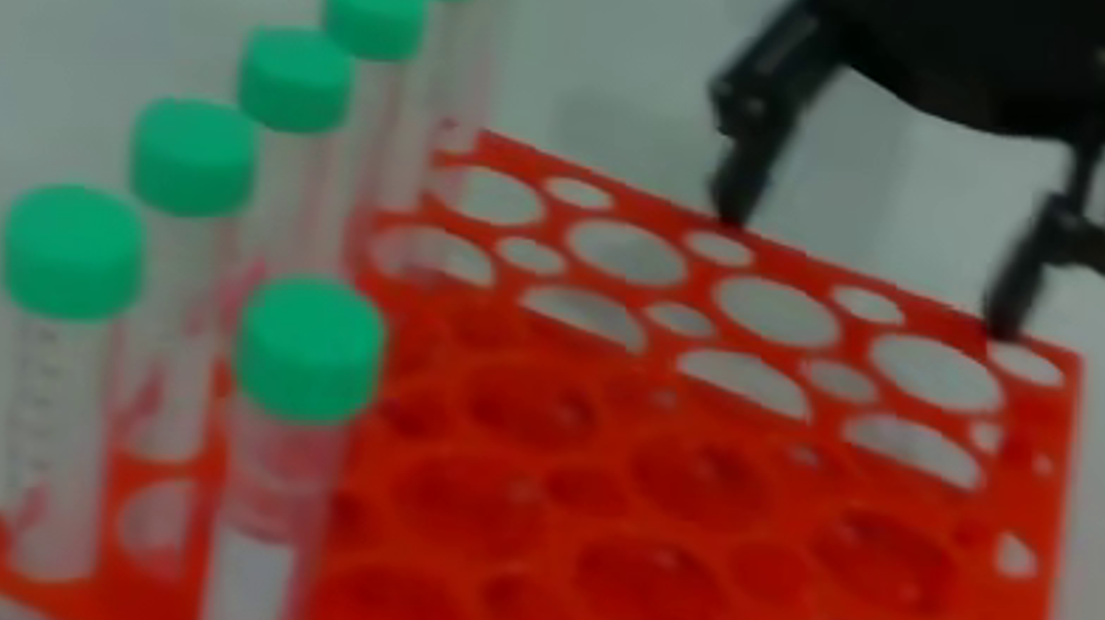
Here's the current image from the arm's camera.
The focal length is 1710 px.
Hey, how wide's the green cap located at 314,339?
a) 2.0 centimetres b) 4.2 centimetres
a) 2.0 centimetres

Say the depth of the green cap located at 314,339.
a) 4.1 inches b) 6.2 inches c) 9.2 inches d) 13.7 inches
c) 9.2 inches

